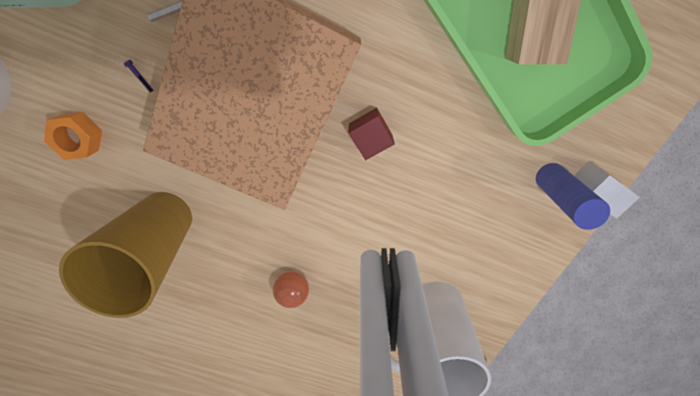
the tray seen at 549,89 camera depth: 36.3 cm
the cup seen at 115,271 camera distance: 37.4 cm
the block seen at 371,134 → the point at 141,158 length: 22.9 cm
